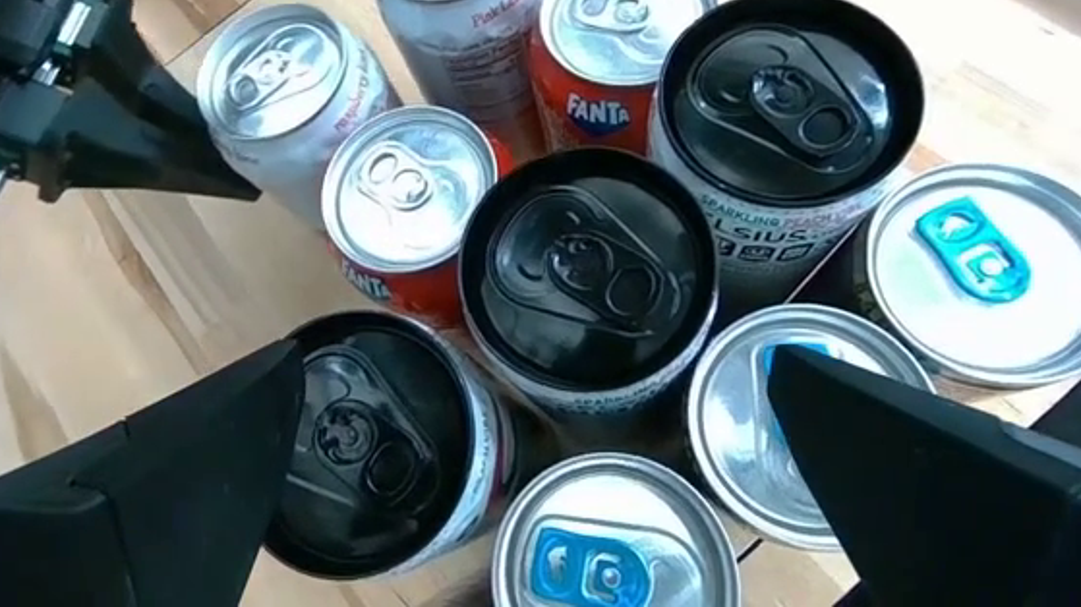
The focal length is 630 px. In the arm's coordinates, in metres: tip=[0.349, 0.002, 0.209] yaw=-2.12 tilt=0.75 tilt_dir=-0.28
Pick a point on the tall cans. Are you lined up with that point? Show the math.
Tall cans: at (588, 269)
Spot straight below the gripper: (569, 383)
Error right in the image ≈ 0.004 m
Error up in the image ≈ 0.024 m
Image right, in the arm's axes = (cos(yaw), sin(yaw)) = (cos(-2.12), sin(-2.12)) = (-0.522, -0.853)
Image up, in the arm's axes = (-sin(yaw), cos(yaw)) = (0.853, -0.522)
Move = error right · image right + error up · image up = 0.004 · (-0.522, -0.853) + 0.024 · (0.853, -0.522) = (0.018, -0.016) m
Target = tip + move = (0.349, 0.002) + (0.018, -0.016) = (0.367, -0.014) m
Distance to move = √(0.018² + (-0.016)²) = 0.024 m
Lined up (within 0.02 m)? 0.024 ≥ 0.02, so no
